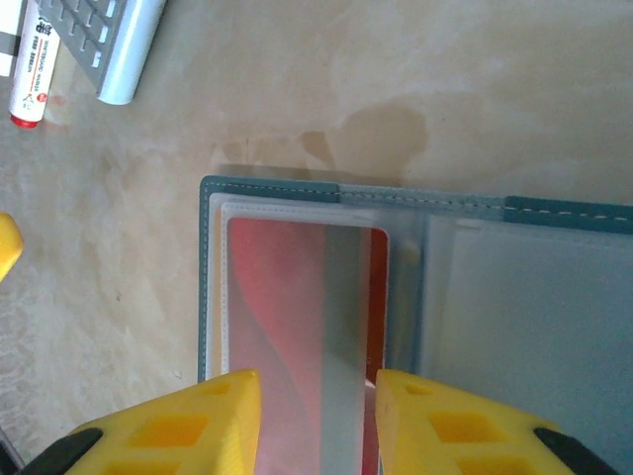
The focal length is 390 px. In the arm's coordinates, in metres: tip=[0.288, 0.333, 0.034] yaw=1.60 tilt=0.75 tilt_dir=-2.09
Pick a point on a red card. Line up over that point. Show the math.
Red card: at (297, 297)
Going straight down, the gripper lands at: (355, 367)
Error right in the picture ~ -0.021 m
Error up in the picture ~ 0.017 m
Picture right, in the arm's axes = (cos(yaw), sin(yaw)) = (cos(1.60), sin(1.60)) = (-0.029, 1.000)
Picture up, in the arm's axes = (-sin(yaw), cos(yaw)) = (-1.000, -0.029)
Move = error right * picture right + error up * picture up = -0.021 * (-0.029, 1.000) + 0.017 * (-1.000, -0.029) = (-0.016, -0.021) m
Goal = tip + move = (0.288, 0.333) + (-0.016, -0.021) = (0.272, 0.312) m
Distance to move = sqrt((-0.016)**2 + (-0.021)**2) = 0.026 m
Already lined up (within 0.02 m)? 0.026 >= 0.02, so no
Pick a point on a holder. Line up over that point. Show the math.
Holder: at (211, 287)
Going straight down, the gripper lands at: (355, 367)
Error right in the picture ~ -0.063 m
Error up in the picture ~ 0.015 m
Picture right, in the arm's axes = (cos(yaw), sin(yaw)) = (cos(1.60), sin(1.60)) = (-0.029, 1.000)
Picture up, in the arm's axes = (-sin(yaw), cos(yaw)) = (-1.000, -0.029)
Move = error right * picture right + error up * picture up = -0.063 * (-0.029, 1.000) + 0.015 * (-1.000, -0.029) = (-0.013, -0.063) m
Goal = tip + move = (0.288, 0.333) + (-0.013, -0.063) = (0.275, 0.270) m
Distance to move = sqrt((-0.013)**2 + (-0.063)**2) = 0.064 m
Already lined up (within 0.02 m)? 0.064 >= 0.02, so no
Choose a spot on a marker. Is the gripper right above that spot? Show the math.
Marker: at (33, 64)
Going straight down, the gripper lands at: (355, 367)
Error right in the picture ~ -0.199 m
Error up in the picture ~ 0.123 m
Picture right, in the arm's axes = (cos(yaw), sin(yaw)) = (cos(1.60), sin(1.60)) = (-0.029, 1.000)
Picture up, in the arm's axes = (-sin(yaw), cos(yaw)) = (-1.000, -0.029)
Move = error right * picture right + error up * picture up = -0.199 * (-0.029, 1.000) + 0.123 * (-1.000, -0.029) = (-0.117, -0.203) m
Goal = tip + move = (0.288, 0.333) + (-0.117, -0.203) = (0.171, 0.130) m
Distance to move = sqrt((-0.117)**2 + (-0.203)**2) = 0.234 m
Lined up (within 0.02 m)? 0.234 >= 0.02, so no
